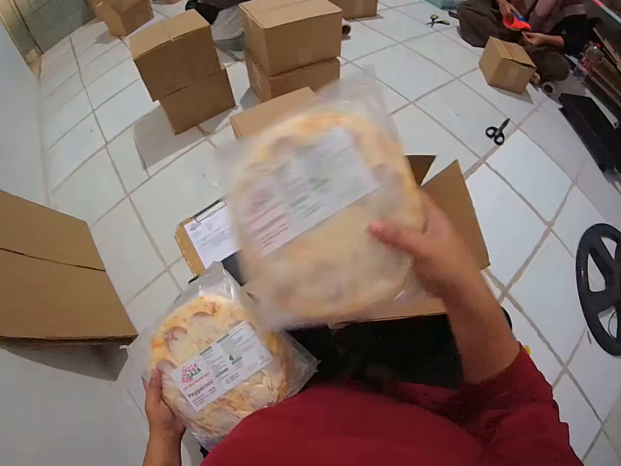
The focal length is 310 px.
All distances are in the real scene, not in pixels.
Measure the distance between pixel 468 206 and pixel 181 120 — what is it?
0.83 meters

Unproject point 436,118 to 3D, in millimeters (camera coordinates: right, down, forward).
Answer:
(413, -387, 928)

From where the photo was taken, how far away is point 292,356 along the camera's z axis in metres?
0.42

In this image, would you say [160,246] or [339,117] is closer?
[339,117]

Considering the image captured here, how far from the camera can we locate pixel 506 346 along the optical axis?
0.812 feet

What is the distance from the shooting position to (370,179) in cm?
26.9

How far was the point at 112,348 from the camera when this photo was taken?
23.39 inches

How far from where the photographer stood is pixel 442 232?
25.9 centimetres

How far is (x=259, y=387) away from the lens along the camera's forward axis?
396 millimetres

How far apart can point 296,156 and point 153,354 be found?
1.142 ft

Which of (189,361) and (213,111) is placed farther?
(213,111)

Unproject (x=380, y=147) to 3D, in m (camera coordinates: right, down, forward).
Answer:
(0.061, -0.076, 0.265)

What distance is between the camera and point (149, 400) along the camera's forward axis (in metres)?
0.36

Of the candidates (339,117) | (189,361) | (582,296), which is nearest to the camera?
(339,117)

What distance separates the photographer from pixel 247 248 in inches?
13.66

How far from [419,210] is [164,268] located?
67.3cm

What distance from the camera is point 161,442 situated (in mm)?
335

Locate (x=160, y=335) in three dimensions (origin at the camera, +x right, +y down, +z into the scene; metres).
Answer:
(-0.221, 0.146, 0.401)

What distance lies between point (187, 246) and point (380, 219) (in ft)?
1.98

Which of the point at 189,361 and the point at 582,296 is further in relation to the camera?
the point at 582,296

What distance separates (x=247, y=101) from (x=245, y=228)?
2.542ft

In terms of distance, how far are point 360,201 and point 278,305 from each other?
0.15 m

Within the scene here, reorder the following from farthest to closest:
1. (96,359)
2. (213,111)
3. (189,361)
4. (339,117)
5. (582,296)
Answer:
(213,111) → (582,296) → (96,359) → (189,361) → (339,117)
